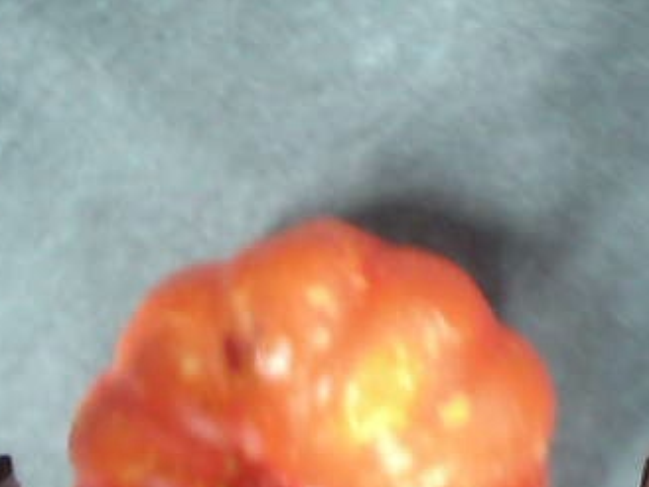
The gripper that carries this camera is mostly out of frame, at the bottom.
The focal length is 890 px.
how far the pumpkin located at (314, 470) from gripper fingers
It measures 0.004 m.

